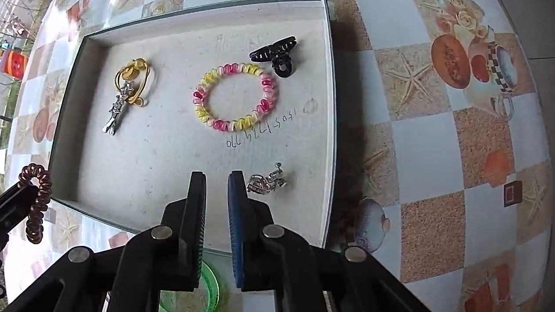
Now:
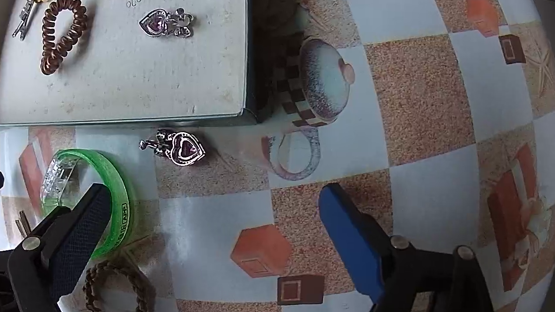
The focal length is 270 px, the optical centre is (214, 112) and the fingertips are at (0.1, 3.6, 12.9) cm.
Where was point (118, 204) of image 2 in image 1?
[212, 296]
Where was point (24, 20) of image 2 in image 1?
[114, 117]
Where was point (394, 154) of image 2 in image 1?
[404, 276]
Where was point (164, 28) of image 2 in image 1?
[269, 187]
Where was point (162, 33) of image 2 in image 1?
[267, 190]
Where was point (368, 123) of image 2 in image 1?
[392, 257]
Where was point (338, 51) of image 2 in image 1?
[382, 209]
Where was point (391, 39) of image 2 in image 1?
[421, 199]
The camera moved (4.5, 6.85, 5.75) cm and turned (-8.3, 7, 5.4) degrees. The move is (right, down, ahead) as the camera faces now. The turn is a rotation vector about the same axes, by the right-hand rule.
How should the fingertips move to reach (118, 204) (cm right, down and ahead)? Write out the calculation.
Match in image 1: (212, 296)
Lens distortion: too large to triangulate
Estimated depth ≈ 14.4 cm
Right of the camera ≈ -5.6 cm
Down from the camera ≈ 5.4 cm
From the fingertips = (right, down, depth) - fingertips = (-5.6, 5.4, 14.4) - (0.1, 3.6, 12.9) = (-5.7, 1.8, 1.5) cm
Between the fingers? no
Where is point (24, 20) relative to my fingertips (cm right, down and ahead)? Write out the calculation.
Match in image 1: (114, 117)
Lens distortion: too large to triangulate
Estimated depth ≈ 20.5 cm
Right of the camera ≈ -18.7 cm
Down from the camera ≈ -9.1 cm
From the fingertips = (right, down, depth) - fingertips = (-18.7, -9.1, 20.5) - (0.1, 3.6, 12.9) = (-18.8, -12.7, 7.6) cm
Between the fingers? no
